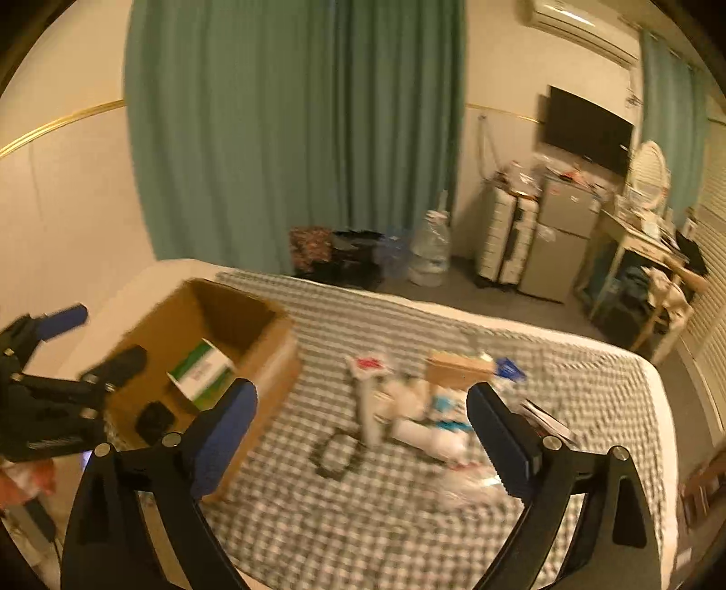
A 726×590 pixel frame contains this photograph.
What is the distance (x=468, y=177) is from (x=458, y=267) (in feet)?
2.13

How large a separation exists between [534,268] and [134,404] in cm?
190.9

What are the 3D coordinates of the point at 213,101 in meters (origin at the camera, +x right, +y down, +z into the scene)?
(-0.569, -0.771, 0.743)

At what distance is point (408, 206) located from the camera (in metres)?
2.00

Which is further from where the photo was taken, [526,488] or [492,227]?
[492,227]

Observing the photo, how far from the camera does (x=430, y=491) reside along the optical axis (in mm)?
298

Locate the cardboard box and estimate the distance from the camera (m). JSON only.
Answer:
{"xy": [268, 354], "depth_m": 0.329}

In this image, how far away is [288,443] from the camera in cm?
35.6

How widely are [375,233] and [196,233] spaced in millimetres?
1531

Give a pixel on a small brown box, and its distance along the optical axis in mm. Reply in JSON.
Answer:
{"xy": [458, 370], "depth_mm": 370}

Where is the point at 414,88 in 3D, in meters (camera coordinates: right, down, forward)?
(0.352, -1.470, 1.466)

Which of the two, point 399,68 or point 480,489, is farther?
point 399,68

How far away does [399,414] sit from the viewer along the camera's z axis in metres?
0.37

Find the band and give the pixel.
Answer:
(336,454)

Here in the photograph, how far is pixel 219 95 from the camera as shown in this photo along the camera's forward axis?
75.6cm

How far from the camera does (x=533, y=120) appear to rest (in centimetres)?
127.8

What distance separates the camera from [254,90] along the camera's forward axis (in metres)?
0.92

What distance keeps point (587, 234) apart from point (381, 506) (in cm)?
180.5

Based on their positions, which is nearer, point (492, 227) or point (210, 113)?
point (210, 113)

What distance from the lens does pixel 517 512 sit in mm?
257
